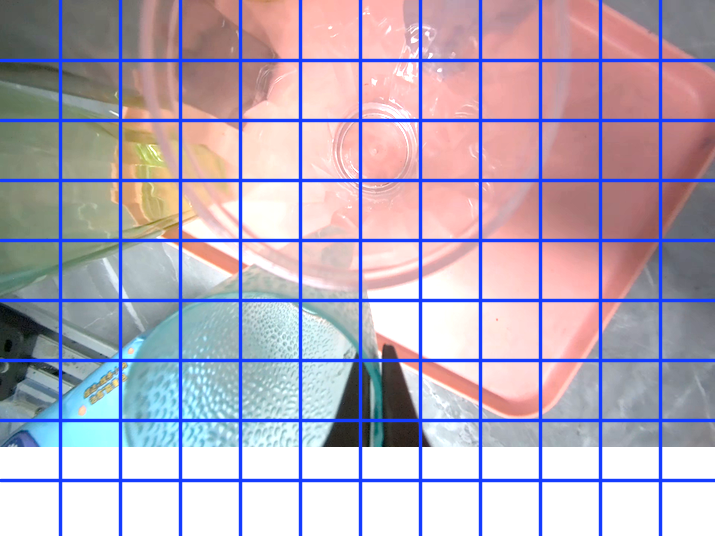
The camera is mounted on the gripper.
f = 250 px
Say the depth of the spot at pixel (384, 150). 18.6 cm
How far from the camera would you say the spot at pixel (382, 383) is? 7.4 cm
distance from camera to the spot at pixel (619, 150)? 18.2 cm
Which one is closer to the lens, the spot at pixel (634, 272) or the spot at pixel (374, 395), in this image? the spot at pixel (374, 395)
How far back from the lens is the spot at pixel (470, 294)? 19.9 cm
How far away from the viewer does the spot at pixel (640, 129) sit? 17.9 cm
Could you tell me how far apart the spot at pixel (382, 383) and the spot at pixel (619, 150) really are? 22.5 cm
